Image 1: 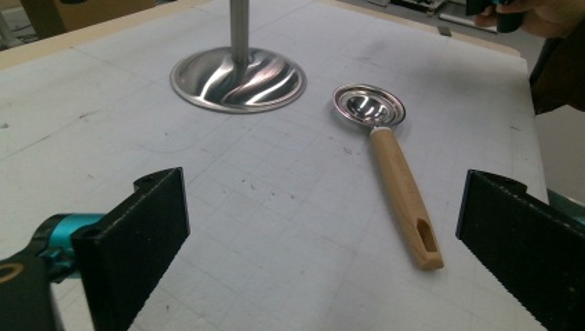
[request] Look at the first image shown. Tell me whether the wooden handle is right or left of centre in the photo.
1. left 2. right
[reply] 2
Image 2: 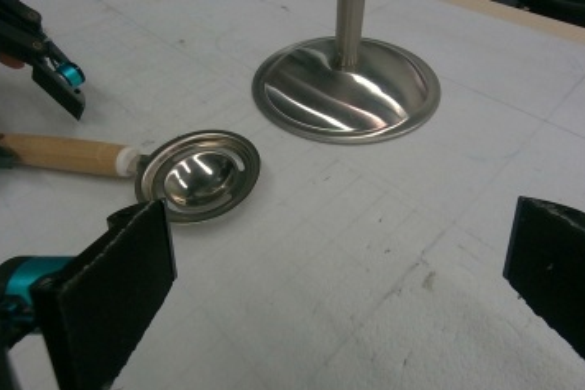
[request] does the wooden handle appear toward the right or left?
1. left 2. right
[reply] 1
